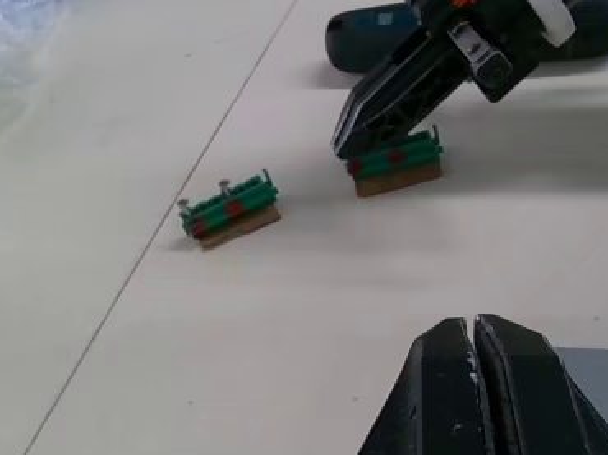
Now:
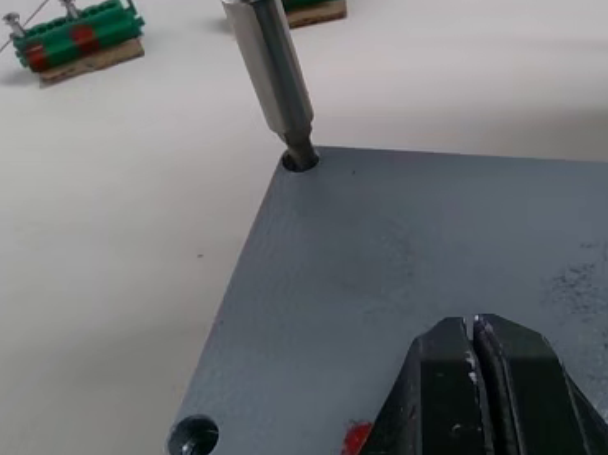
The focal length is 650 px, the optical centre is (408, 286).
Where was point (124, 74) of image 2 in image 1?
[267, 238]
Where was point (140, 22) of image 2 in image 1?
[275, 191]
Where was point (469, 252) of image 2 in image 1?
hidden
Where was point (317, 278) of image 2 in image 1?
out of view
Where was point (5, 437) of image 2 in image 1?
out of view
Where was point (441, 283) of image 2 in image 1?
out of view
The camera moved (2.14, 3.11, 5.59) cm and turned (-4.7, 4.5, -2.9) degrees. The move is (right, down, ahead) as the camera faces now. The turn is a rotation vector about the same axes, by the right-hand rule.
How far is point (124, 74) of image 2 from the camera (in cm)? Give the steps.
Match in image 1: (267, 238)
Lens distortion: small
Without the rotation = (267, 238) rotated by (4.7, -4.5, 2.9) degrees = (215, 174)
Shift in y = 174 − 74 = 100 px
Pixels from centre = 174 − 286 = -112 px
Depth = (focal length × move down − pixels from centre × move ahead) ÷ shift = (650 × 3.11 − (-112) × 5.59) ÷ 100 = (2021.5 − (-626.08)) ÷ 100 = 2647.58 ÷ 100 = 26.5 cm
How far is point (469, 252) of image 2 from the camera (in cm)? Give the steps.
Match in image 1: hidden, so can't triangulate
Depth by eye ≈ 11.5 cm
